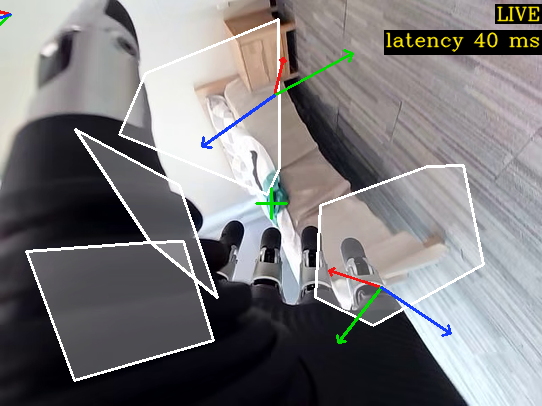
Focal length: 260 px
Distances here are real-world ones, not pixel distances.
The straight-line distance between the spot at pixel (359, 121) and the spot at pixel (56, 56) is 152.5 centimeters.
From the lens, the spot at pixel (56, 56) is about 7.8 centimeters away.
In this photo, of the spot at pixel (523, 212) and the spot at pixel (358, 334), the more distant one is the spot at pixel (523, 212).
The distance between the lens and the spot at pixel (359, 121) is 143.4 centimeters.
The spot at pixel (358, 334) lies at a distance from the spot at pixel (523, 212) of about 101.6 centimeters.
